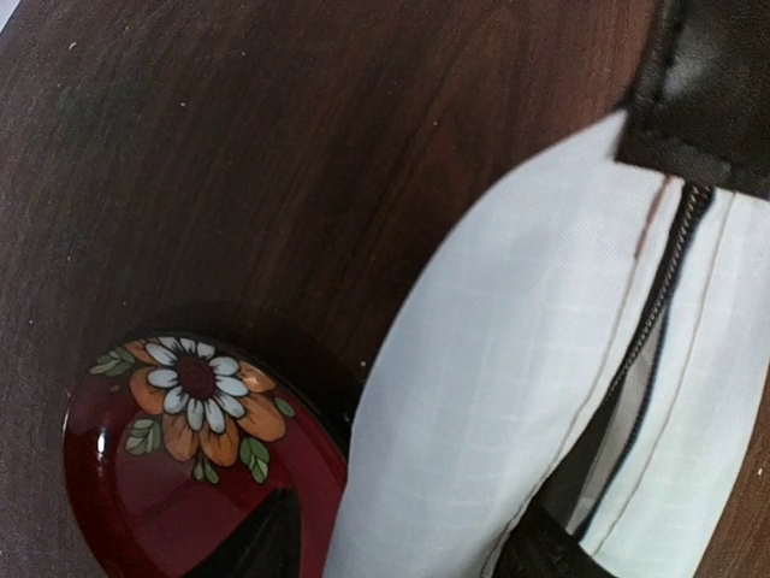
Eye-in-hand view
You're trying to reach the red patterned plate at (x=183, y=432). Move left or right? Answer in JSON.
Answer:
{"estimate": "left"}
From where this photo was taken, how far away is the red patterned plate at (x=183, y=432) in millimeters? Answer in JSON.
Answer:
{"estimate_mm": 147}
